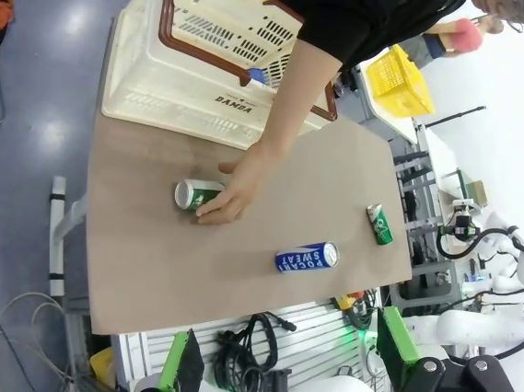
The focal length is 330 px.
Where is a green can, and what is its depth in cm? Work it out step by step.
Pixel: (192, 192)
Edges: (174, 195), (216, 195)
Size in the image = 216 - 174 = 42 px
Actual size: about 7.4 cm
Depth = focal length * actual size / size in the image = 330 * 7.4 / 42 = 58.1 cm
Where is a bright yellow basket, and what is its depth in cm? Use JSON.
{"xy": [399, 85], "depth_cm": 128.0}
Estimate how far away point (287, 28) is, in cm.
65.4
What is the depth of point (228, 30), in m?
0.64
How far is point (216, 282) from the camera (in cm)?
59.8
